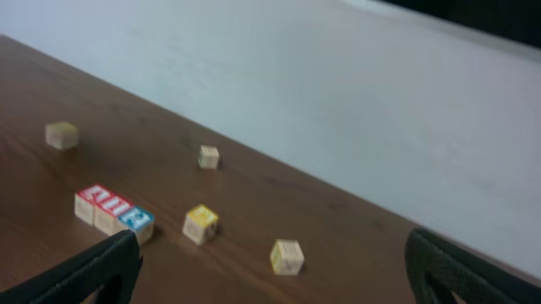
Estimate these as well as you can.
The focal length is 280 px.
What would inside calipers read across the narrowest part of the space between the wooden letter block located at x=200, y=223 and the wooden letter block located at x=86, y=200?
roughly 9cm
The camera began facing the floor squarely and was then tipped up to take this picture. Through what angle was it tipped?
roughly 67 deg
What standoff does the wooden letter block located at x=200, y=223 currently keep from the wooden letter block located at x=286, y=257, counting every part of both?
roughly 8cm
